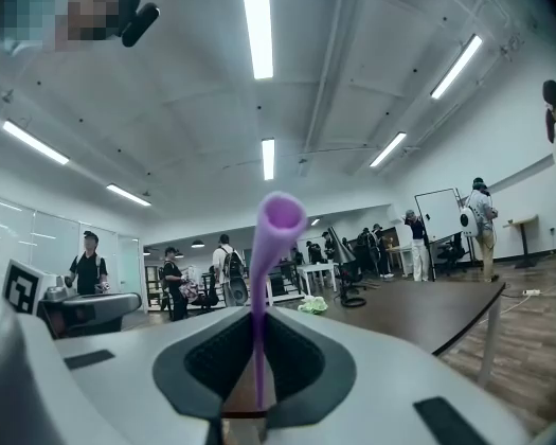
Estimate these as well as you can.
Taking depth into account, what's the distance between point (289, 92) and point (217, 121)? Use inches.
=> About 55 inches.
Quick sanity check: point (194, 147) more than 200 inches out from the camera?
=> No.
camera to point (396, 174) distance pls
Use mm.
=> About 4141 millimeters.
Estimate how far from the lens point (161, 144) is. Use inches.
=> About 108 inches.
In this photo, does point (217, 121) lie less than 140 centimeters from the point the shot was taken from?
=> No.
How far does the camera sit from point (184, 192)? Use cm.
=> About 455 centimeters.
